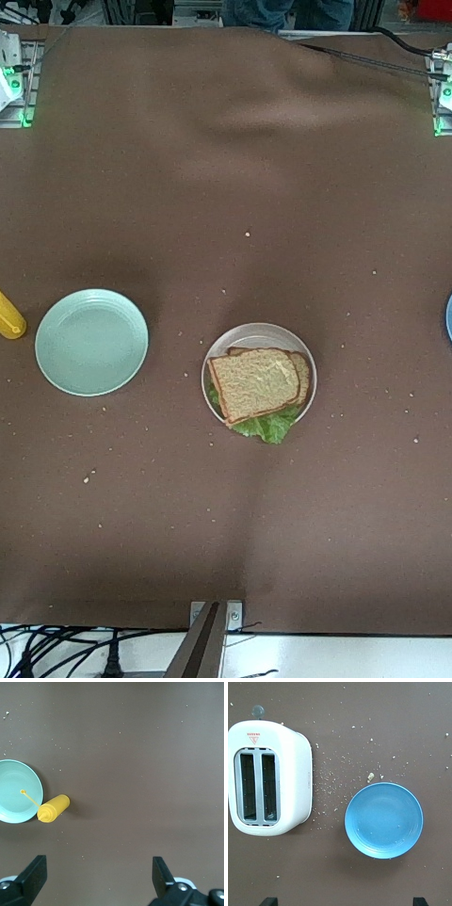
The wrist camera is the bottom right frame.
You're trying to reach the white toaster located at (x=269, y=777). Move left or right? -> left
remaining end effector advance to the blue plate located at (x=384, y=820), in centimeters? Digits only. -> 43.1
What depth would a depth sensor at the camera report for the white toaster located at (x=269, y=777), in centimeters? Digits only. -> 44.7
